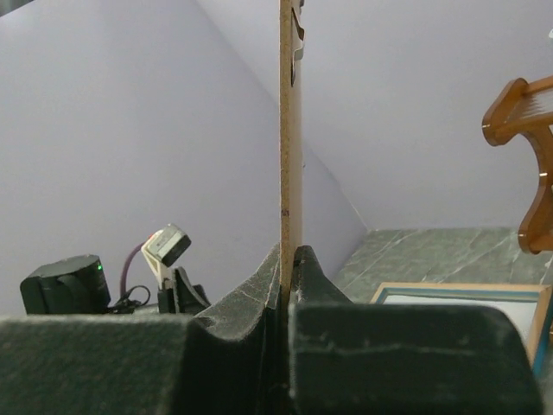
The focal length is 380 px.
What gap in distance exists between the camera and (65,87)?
76.3cm

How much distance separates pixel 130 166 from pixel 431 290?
0.652m

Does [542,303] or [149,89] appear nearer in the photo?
[542,303]

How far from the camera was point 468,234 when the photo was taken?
29.38 inches

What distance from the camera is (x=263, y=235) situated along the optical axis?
3.031 ft

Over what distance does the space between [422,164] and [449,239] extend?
0.175 m

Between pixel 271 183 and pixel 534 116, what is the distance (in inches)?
25.40

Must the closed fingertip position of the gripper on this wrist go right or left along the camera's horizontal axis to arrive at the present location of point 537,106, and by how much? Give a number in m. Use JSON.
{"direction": "right", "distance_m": 0.273}

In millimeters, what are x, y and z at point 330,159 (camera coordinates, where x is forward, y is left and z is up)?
(977, -143, 126)

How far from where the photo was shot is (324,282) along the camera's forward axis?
10.0 centimetres

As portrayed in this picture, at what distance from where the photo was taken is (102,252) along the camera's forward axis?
0.769 m

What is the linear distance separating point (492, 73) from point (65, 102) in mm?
767

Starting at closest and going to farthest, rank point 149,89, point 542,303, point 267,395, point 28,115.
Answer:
1. point 267,395
2. point 542,303
3. point 28,115
4. point 149,89

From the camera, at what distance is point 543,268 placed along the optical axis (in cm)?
56.4

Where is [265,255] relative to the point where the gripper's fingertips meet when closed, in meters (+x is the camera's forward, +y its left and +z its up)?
(0.774, 0.032, -0.099)

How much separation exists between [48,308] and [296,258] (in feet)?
1.183

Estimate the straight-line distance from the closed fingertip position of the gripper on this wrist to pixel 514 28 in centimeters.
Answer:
51.1

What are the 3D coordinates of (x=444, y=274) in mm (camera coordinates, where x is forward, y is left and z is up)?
(704, -328, -131)

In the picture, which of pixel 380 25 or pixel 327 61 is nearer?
pixel 380 25

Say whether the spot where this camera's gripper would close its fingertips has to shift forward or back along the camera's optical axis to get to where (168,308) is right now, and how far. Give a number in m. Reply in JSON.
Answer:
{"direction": "forward", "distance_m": 0.250}

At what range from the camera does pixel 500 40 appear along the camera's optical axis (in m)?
0.488

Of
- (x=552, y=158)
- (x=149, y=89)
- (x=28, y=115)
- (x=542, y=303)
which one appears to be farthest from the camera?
(x=149, y=89)

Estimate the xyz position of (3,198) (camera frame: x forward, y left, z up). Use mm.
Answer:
(708, 485, 16)

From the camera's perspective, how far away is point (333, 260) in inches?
39.81

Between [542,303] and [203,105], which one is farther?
[203,105]

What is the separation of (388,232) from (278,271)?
91.6 centimetres

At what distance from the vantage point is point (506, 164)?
60.9 cm
